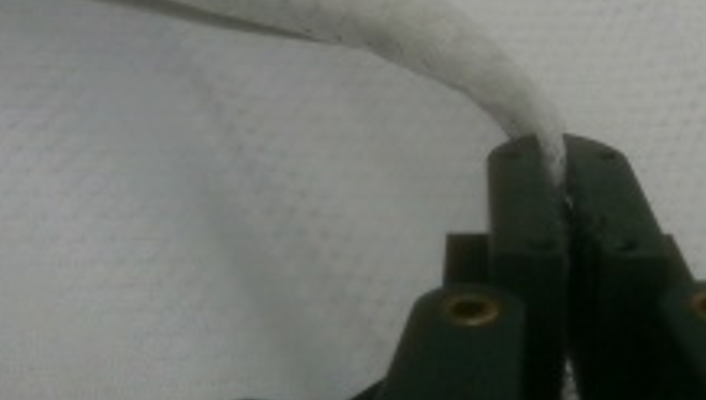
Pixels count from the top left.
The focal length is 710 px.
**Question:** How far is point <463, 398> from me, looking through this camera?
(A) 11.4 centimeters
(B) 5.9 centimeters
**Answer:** B

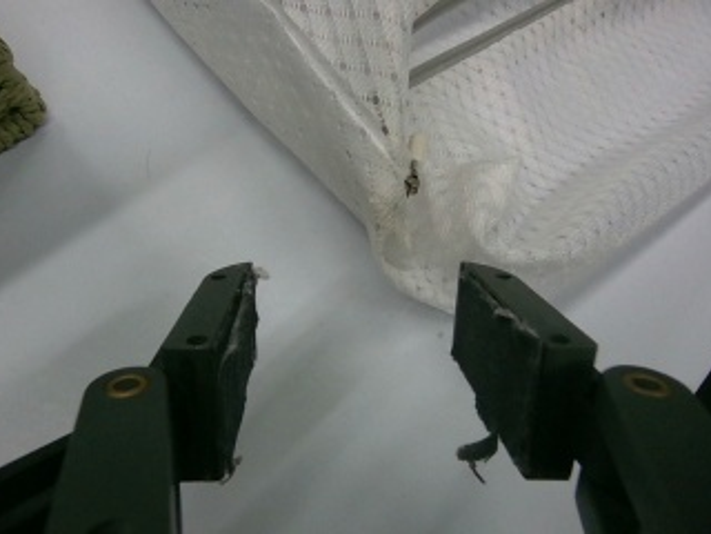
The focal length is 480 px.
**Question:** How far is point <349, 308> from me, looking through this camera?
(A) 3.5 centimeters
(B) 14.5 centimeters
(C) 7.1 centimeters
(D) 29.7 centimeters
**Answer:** B

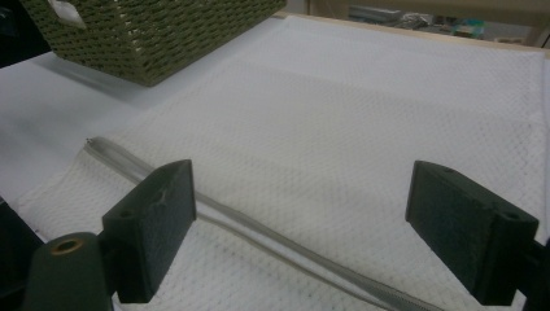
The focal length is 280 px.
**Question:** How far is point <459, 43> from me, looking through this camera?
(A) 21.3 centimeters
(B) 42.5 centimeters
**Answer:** B

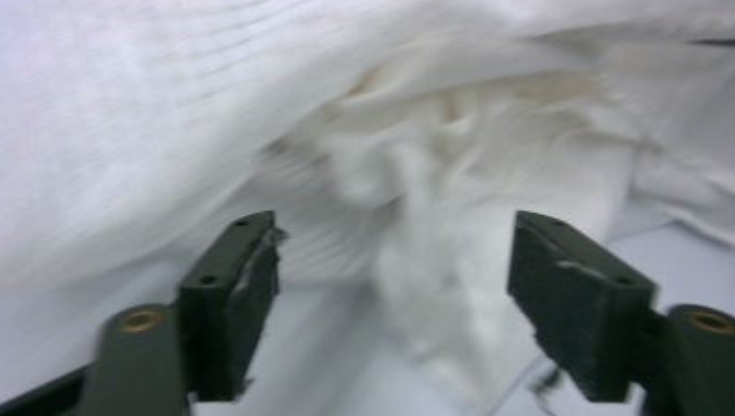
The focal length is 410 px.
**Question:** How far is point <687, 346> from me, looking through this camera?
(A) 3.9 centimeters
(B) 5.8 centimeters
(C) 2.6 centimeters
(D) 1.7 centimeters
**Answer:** B

